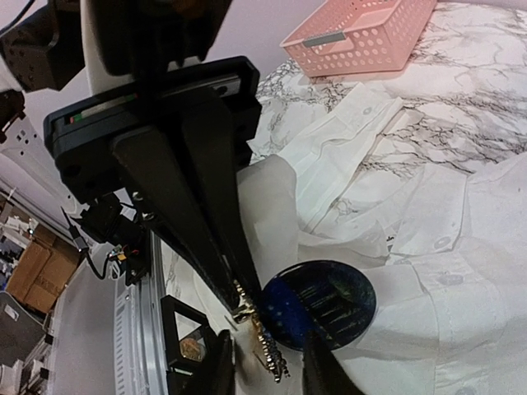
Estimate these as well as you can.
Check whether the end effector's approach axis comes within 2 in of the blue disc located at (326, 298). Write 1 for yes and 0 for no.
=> 1
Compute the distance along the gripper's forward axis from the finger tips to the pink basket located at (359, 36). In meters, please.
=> 0.319 m in the pointing direction.
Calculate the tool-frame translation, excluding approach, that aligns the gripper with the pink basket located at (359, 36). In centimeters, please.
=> Move 12.8 cm to the right and 14.8 cm up.
